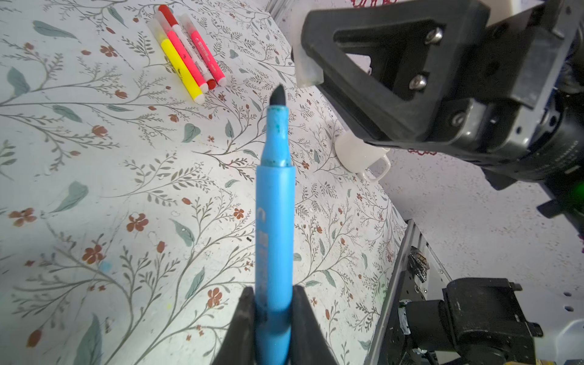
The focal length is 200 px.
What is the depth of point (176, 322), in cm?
17.1
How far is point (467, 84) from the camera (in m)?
0.100
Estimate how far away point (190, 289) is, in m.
0.188
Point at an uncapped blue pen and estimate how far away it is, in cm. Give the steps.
Position in the image: (274, 221)
Opposite edges: (255, 224), (294, 225)
Span in pixels = sqrt((294 - 255)**2 + (225 - 224)**2) = 39 px
True span ~ 1.3 cm
Distance = focal length * true span / span in pixels = 200 * 1.3 / 39 = 6.7 cm
